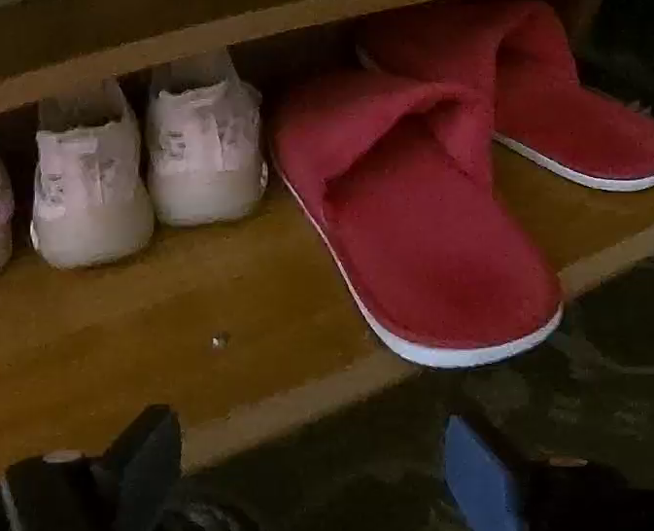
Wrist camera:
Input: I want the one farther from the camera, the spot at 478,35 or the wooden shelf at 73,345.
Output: spot at 478,35
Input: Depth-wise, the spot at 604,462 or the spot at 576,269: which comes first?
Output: spot at 576,269
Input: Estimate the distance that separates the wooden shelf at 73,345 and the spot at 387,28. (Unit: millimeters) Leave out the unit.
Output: 336
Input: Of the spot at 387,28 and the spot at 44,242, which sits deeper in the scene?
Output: spot at 387,28
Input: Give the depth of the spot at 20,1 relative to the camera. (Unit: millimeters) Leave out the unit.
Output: 529
